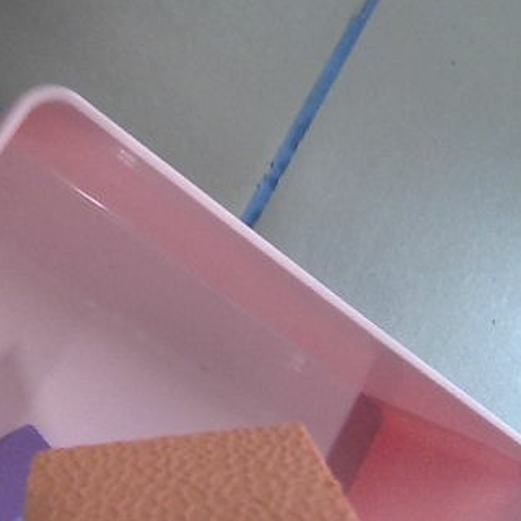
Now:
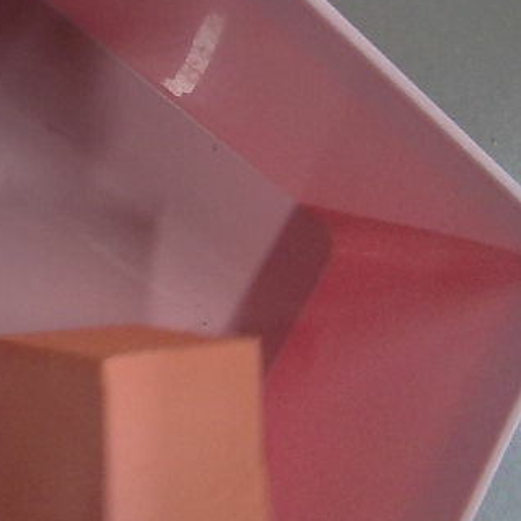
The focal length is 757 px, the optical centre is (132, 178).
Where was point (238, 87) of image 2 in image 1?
[338, 353]
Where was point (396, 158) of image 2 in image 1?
[442, 408]
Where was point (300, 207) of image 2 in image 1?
[361, 395]
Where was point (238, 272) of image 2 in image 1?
[321, 445]
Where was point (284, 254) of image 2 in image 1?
[351, 428]
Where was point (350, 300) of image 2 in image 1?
[399, 465]
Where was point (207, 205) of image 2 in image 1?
[302, 403]
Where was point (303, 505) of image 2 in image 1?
out of view
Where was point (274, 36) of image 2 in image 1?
[374, 355]
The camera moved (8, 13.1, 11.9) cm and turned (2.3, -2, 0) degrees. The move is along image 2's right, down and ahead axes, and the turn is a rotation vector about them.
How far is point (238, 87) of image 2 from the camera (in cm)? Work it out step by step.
In image 1: (338, 353)
Lens distortion: small
With the camera's turn undone = (338, 353) rotated by (-2.3, 2, 0) degrees = (369, 387)
Parallax in y = 387 - 87 = 300 px
Pixels from centre = 387 - 178 = 209 px
Depth = (focal length · move down - pixels from centre · move ahead) / parallax = (757 · 13.1 - 209 · 11.9) / 300 = (9916.7 - 2487.1) / 300 = 7429.6 / 300 = 24.8 cm
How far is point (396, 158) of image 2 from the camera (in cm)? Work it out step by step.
In image 1: (442, 408)
Lens distortion: small
With the camera's turn undone = (442, 408) rotated by (-2.3, 2, 0) degrees = (478, 445)
Parallax in y = 445 - 158 = 287 px
Pixels from centre = 445 - 178 = 267 px
Depth = (focal length · move down - pixels from centre · move ahead) / parallax = (757 · 13.1 - 267 · 11.9) / 287 = (9916.7 - 3177.3) / 287 = 6739.4 / 287 = 23.5 cm
